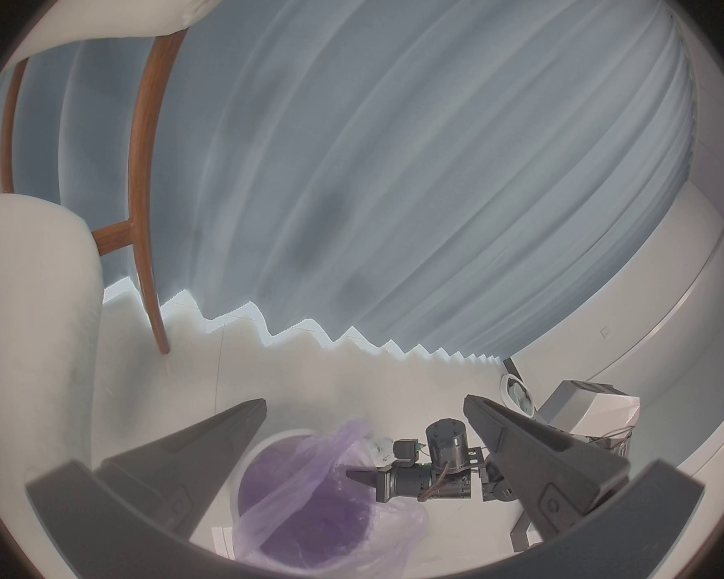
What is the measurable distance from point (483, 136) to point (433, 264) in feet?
1.270

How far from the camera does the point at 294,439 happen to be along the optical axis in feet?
0.965

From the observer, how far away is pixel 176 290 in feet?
1.545

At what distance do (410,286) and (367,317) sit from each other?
0.726ft

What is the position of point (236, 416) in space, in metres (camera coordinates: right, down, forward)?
(-0.048, 0.048, 0.065)

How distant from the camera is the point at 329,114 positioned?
0.956ft

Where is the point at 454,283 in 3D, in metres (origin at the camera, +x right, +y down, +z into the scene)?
(0.297, -0.021, 0.652)

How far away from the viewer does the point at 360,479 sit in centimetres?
27.3

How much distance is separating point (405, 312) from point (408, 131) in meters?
0.581

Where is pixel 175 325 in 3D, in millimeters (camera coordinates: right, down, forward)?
(-517, 96, 463)

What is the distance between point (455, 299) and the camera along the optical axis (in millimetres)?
782

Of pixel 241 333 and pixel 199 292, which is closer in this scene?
pixel 199 292

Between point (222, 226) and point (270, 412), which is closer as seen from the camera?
point (222, 226)

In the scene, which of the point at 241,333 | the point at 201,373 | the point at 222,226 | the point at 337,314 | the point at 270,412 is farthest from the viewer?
the point at 337,314

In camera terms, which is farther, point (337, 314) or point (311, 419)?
point (337, 314)

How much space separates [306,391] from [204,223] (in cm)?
52.8

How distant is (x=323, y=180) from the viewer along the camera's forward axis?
0.406 metres

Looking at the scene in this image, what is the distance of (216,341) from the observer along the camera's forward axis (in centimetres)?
52.1

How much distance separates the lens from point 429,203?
0.472 m

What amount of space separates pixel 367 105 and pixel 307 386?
722 millimetres

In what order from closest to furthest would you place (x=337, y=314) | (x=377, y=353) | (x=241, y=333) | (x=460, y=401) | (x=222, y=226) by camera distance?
1. (x=222, y=226)
2. (x=241, y=333)
3. (x=337, y=314)
4. (x=377, y=353)
5. (x=460, y=401)

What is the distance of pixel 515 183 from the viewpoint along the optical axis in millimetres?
446

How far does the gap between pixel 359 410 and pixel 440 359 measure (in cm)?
68.9
